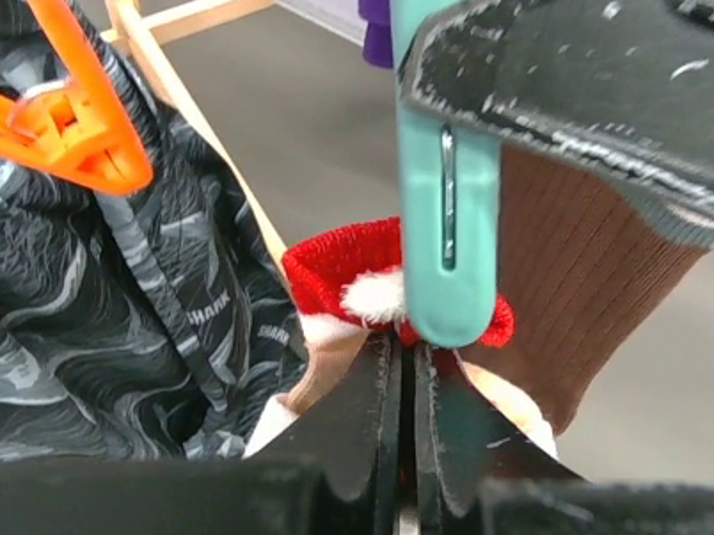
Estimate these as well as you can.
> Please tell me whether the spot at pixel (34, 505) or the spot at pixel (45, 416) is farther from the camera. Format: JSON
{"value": "spot at pixel (45, 416)"}
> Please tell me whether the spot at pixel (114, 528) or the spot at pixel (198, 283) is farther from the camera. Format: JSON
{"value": "spot at pixel (198, 283)"}
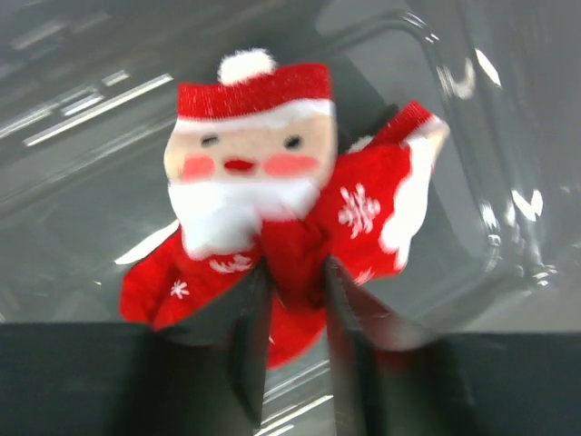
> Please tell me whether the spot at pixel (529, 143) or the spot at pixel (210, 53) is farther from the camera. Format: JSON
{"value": "spot at pixel (529, 143)"}
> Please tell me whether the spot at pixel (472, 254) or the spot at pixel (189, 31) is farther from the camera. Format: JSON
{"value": "spot at pixel (472, 254)"}
